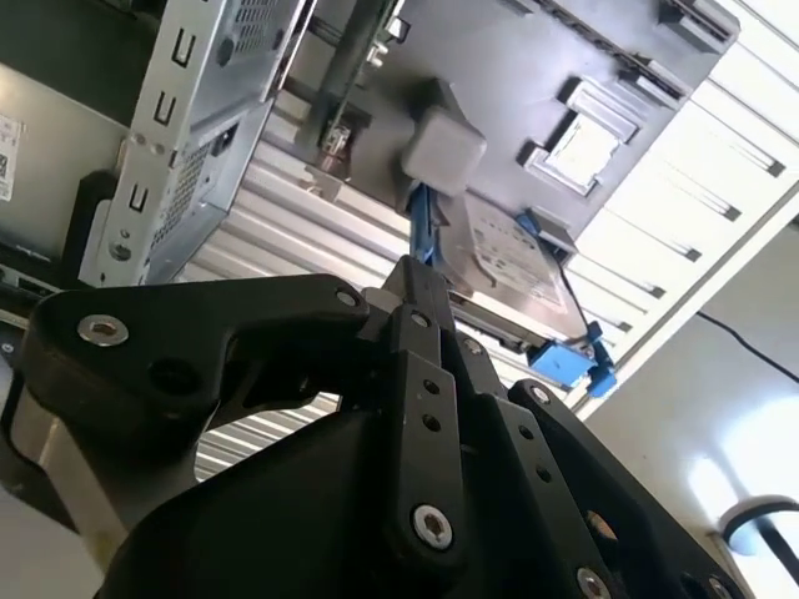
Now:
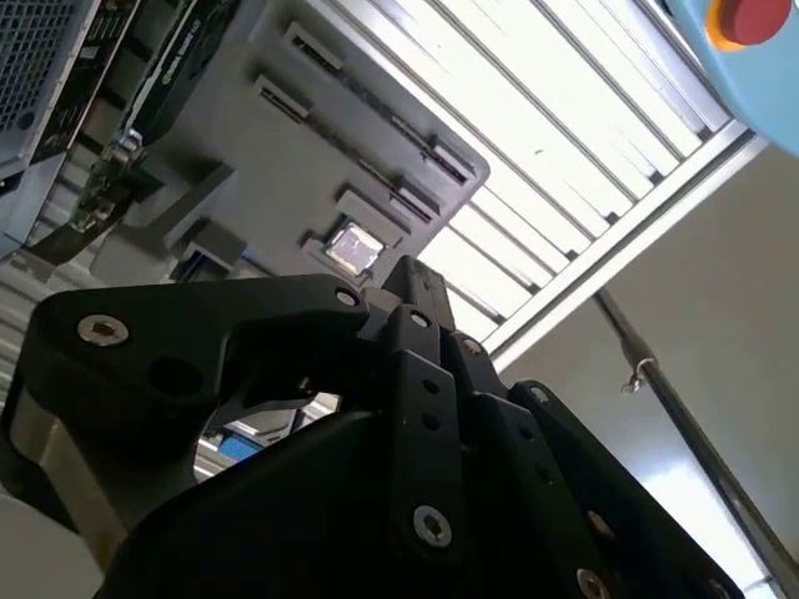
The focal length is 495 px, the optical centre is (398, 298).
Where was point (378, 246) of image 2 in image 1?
[613, 143]
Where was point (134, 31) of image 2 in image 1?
out of view
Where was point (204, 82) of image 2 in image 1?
out of view
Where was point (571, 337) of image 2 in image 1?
hidden
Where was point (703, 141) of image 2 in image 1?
out of view
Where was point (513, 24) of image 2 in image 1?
out of view
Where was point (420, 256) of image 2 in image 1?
[647, 154]
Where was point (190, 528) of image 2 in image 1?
on the gripper
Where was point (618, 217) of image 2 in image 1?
out of view
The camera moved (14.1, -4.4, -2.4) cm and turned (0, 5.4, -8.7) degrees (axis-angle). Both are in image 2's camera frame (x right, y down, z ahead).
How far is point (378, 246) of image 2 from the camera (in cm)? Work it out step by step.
Same point in image 1: (613, 143)
Lens distortion: small
With the camera's turn undone = (613, 143) rotated by (0, -5.4, 8.7) degrees = (580, 178)
Parallax in x = 580 - 378 = 202 px
Pixels from centre = 580 - 398 = 182 px
Depth = (focal length * move right - pixels from centre * move ahead) / parallax = (495 * 14.1 - 182 * (-2.4)) / 202 = (6979.5 - (-436.8)) / 202 = 7416.3 / 202 = 36.7 cm
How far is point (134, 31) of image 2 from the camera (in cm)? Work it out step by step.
Same point in image 1: out of view, so can't triangulate
Depth ≈ 30.9 cm
